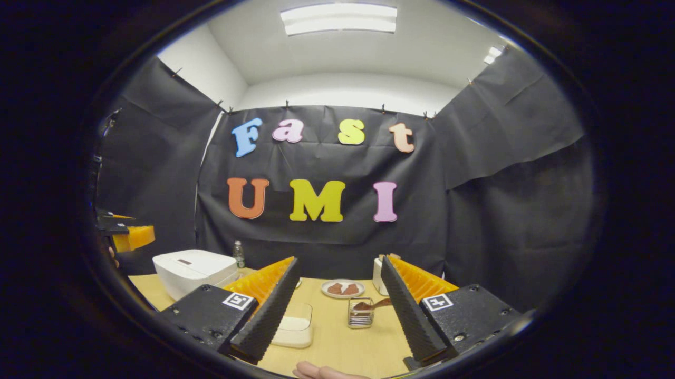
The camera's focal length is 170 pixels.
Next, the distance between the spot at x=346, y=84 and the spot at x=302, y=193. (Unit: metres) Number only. 1.634
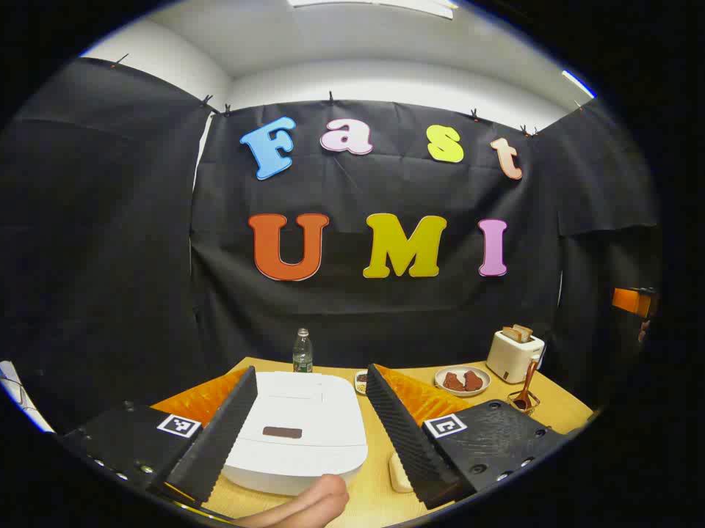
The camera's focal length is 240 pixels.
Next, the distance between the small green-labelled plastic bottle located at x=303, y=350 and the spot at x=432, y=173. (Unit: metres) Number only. 0.975
